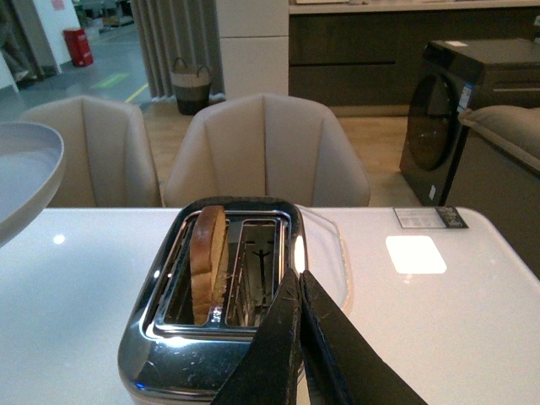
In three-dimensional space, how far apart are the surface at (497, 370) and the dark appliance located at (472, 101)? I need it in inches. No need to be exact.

approximately 54 inches

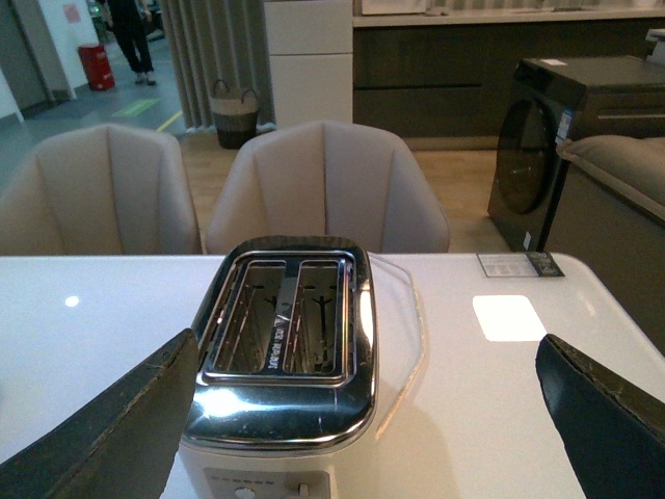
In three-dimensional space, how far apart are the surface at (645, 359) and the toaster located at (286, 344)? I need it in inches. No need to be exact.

approximately 21 inches

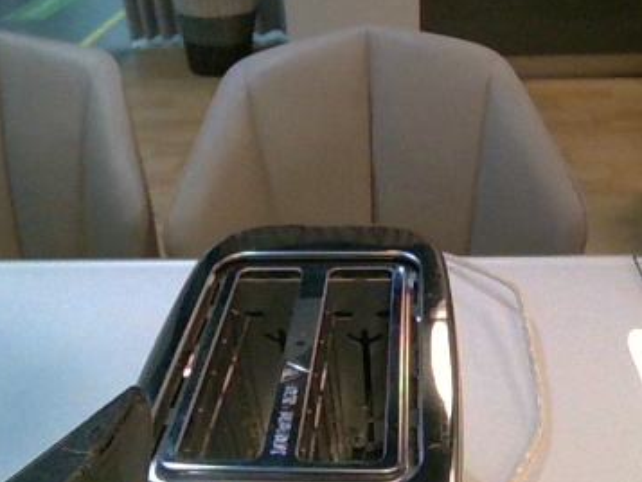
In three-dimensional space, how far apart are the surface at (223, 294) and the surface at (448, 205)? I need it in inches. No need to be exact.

approximately 22 inches

